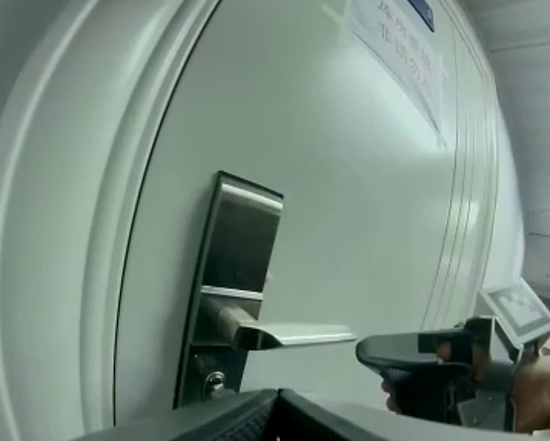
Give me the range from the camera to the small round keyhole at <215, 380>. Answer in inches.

7.4 in

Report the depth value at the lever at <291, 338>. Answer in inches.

6.8 in

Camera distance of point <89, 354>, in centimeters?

14.0 cm

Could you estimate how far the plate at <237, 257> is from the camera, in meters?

0.207 m

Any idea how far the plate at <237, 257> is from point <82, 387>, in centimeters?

18.7 cm

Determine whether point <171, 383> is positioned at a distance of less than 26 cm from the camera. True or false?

True

